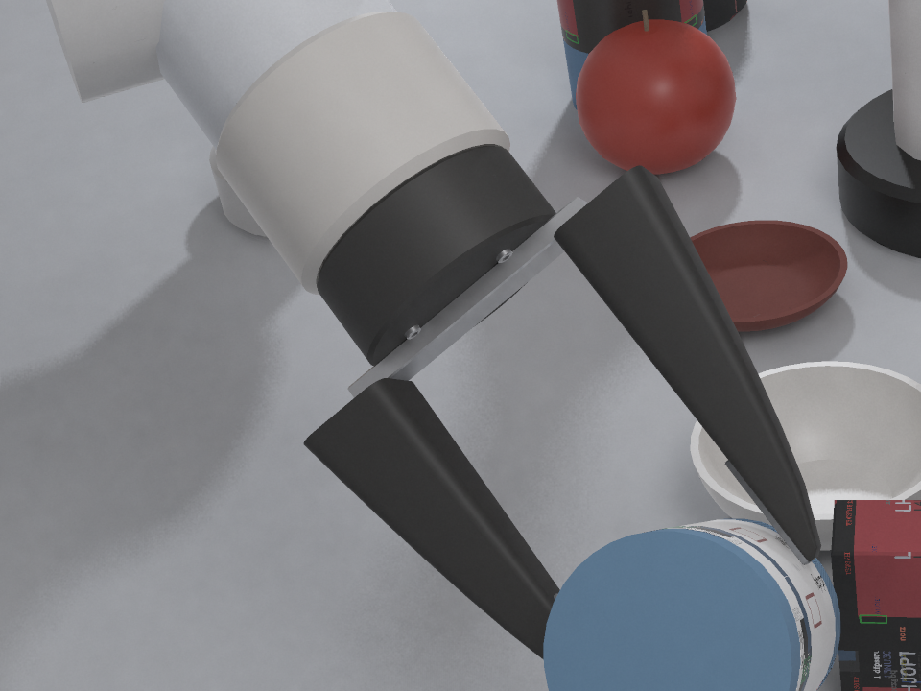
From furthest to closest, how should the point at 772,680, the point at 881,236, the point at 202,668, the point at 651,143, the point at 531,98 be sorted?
the point at 531,98, the point at 651,143, the point at 881,236, the point at 202,668, the point at 772,680

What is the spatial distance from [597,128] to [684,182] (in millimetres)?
53

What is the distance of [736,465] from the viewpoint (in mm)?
480

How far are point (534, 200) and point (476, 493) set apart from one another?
84 mm

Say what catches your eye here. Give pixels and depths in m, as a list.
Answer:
- bowl (770,270): 0.804 m

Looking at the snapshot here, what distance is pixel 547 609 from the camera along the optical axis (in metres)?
0.49

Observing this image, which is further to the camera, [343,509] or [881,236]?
[881,236]

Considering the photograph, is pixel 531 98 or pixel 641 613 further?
pixel 531 98

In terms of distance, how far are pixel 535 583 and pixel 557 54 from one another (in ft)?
1.94

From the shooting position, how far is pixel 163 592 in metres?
0.70

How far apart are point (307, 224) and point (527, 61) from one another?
1.842 ft

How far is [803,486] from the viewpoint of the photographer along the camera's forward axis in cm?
48.4

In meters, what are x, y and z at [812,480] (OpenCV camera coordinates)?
(0.132, 0.051, 0.679)

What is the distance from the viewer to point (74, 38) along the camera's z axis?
0.52 m

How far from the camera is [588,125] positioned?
2.889 feet

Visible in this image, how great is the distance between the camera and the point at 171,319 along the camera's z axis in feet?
2.85

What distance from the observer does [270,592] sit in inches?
27.00

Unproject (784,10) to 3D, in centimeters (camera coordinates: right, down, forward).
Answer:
(18.6, -19.3, 103.6)
